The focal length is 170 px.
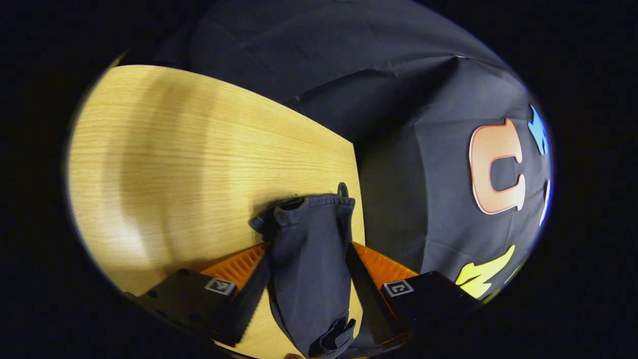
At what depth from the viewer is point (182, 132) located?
0.331ft

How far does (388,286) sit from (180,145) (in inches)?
7.38

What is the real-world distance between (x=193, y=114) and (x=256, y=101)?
0.292ft

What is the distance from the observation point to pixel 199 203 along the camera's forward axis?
0.110 m

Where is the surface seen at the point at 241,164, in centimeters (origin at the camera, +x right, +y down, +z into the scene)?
(-8.0, -1.8, 15.3)

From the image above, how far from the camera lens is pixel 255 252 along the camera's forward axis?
112 mm

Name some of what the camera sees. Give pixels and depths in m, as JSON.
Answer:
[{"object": "bench", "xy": [196, 163], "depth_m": 0.112}]

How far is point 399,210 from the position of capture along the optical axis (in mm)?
400

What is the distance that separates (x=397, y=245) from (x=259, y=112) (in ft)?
1.638

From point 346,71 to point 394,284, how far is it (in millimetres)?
596

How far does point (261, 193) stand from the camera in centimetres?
17.1

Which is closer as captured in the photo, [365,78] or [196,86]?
[196,86]

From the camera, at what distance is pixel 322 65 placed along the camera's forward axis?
1.336 ft

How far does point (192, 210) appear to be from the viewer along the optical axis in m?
0.103

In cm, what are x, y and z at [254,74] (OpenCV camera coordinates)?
(-22.4, -41.7, 42.3)

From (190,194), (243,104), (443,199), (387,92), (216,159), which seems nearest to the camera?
(190,194)

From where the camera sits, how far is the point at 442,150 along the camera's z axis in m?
0.326

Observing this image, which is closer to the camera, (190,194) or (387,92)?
(190,194)
